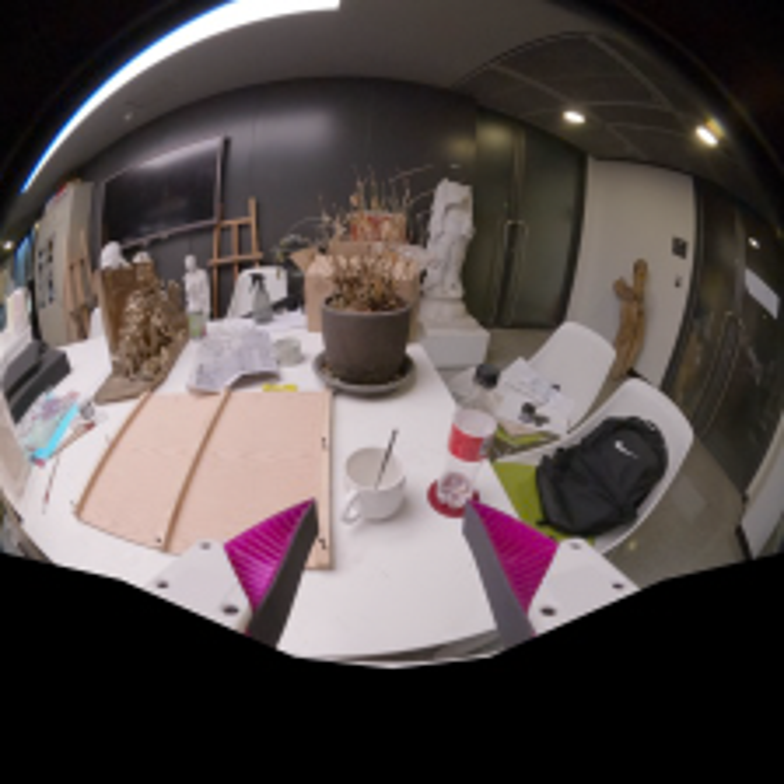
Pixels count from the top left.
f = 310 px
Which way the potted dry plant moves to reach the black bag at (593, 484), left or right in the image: right.
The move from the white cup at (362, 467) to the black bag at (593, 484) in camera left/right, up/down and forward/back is 63 cm to the right, 16 cm down and 25 cm forward.
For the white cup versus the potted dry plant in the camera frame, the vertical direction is down.
